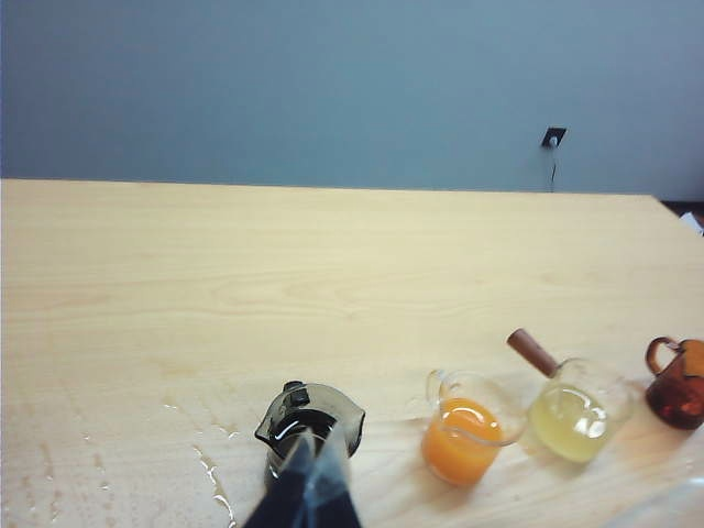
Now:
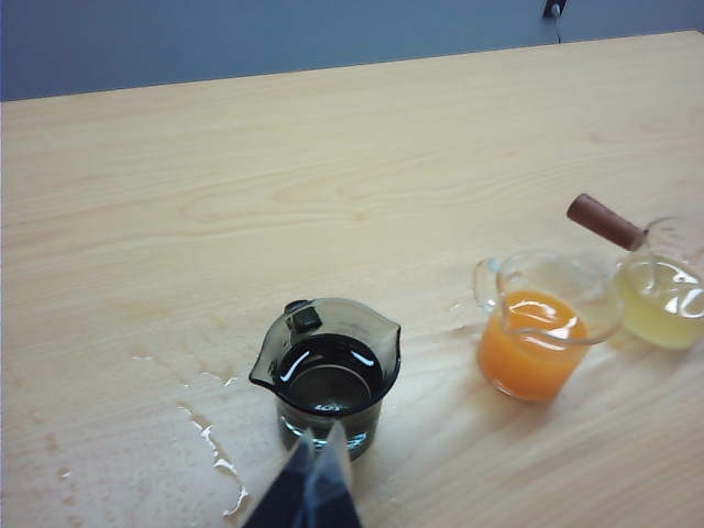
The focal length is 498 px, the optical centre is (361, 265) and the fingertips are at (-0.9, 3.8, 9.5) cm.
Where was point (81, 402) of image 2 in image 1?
[122, 433]
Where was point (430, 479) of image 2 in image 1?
out of view
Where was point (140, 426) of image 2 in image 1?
[163, 458]
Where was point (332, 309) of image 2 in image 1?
[319, 392]
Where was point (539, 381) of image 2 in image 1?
[462, 469]
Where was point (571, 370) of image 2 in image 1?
[488, 464]
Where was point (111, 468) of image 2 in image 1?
[139, 486]
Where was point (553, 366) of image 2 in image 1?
[473, 460]
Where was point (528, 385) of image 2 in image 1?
[454, 472]
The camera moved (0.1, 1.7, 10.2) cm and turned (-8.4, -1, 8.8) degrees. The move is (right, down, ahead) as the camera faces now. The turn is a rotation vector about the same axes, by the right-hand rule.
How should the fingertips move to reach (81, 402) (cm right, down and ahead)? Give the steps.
In image 1: (122, 433)
Lens distortion: small
With the camera's turn undone = (122, 433) rotated by (8.4, 1, -8.8) degrees = (164, 386)
Disparity in x = 164 - 81 = 83 px
Pixels from centre = 164 - 361 = -197 px
Depth = (focal length · move right - pixels from centre · move ahead) / disparity = (498 · 0.1 - (-197) · 10.2) / 83 = (49.8 - (-2009.4)) / 83 = 2059.2 / 83 = 24.8 cm
Right of the camera = (x - centre x) · depth / focal length = (81 - 361) · 24.8 / 498 = -13.9 cm
Down from the camera = (y - centre y) · depth / focal length = (402 - 265) · 24.8 / 498 = 6.8 cm
From the fingertips = (right, down, depth) - fingertips = (-13.9, 6.8, 24.8) - (-0.9, 3.8, 9.5) = (-13.0, 3.0, 15.3) cm
If I closed now, would that point be between the fingertips? no
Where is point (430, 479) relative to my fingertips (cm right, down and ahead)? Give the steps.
In image 1: out of view, so can't triangulate
Depth ≈ 23.7 cm
Right of the camera = (x - centre x) · depth / focal length = (430 - 361) · 23.7 / 498 = 3.3 cm
Down from the camera = (y - centre y) · depth / focal length = (479 - 265) · 23.7 / 498 = 10.2 cm
From the fingertips = (right, down, depth) - fingertips = (3.3, 10.2, 23.7) - (-0.9, 3.8, 9.5) = (4.2, 6.4, 14.2) cm
If I closed now, would that point be between the fingertips? no
